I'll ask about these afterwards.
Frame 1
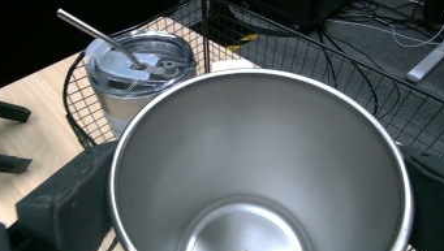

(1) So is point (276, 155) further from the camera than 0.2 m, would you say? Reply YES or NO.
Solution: NO
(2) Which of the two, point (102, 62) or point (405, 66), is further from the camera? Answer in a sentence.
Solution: Comparing point (405, 66) and point (102, 62), the more distant object is point (405, 66).
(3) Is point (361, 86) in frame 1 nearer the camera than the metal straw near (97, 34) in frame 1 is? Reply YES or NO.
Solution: NO
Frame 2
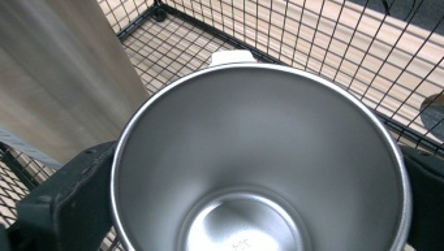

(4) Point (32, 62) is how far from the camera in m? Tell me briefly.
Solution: The depth of point (32, 62) is 0.110 m.
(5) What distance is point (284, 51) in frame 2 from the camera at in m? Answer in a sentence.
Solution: Along the camera's viewing axis, point (284, 51) in frame 2 is 0.266 m out.
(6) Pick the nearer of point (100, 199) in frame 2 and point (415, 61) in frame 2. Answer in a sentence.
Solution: From the camera's viewpoint, the closer of point (100, 199) in frame 2 and point (415, 61) in frame 2 is point (100, 199) in frame 2.
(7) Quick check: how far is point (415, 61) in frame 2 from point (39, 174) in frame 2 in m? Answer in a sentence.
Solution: Point (415, 61) in frame 2 and point (39, 174) in frame 2 sit about 0.328 m from each other.
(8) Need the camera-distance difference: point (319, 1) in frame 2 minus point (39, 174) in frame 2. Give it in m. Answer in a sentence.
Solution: Relative to the camera, point (319, 1) in frame 2 is deeper than point (39, 174) in frame 2 by 0.078 m.
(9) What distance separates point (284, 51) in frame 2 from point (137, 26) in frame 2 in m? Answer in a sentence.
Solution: Point (137, 26) in frame 2 lies at a distance from point (284, 51) in frame 2 of about 0.151 m.
